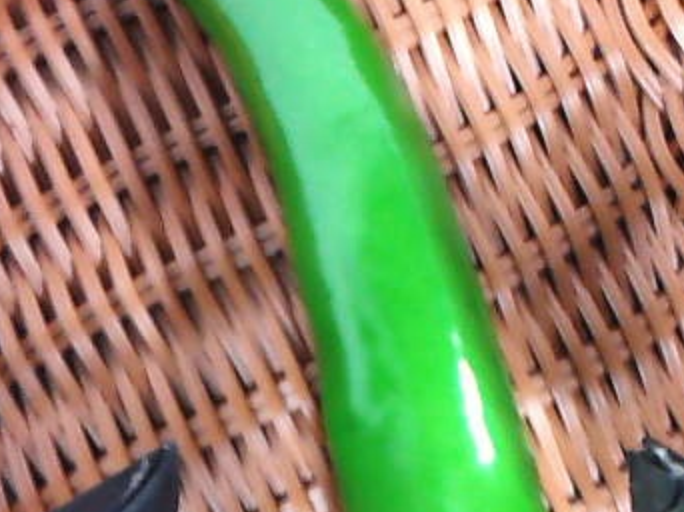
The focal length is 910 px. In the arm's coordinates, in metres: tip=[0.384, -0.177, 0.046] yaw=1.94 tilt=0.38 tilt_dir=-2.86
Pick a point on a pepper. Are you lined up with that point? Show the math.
Pepper: pixel (395, 407)
Spot straight below the gripper: (408, 472)
Gap right in the image ~ -0.002 m
Gap up in the image ~ 0.011 m
Image right, in the arm's axes = (cos(yaw), sin(yaw)) = (cos(1.94), sin(1.94)) = (-0.361, 0.933)
Image up, in the arm's axes = (-sin(yaw), cos(yaw)) = (-0.933, -0.361)
Move = gap right * image right + gap up * image up = -0.002 * (-0.361, 0.933) + 0.011 * (-0.933, -0.361) = (-0.010, -0.006) m
Goal = tip + move = (0.384, -0.177) + (-0.010, -0.006) = (0.374, -0.183) m
Length of the move = sqrt((-0.010)**2 + (-0.006)**2) = 0.012 m
Lined up (within 0.02 m)? 0.012 < 0.02, so yes
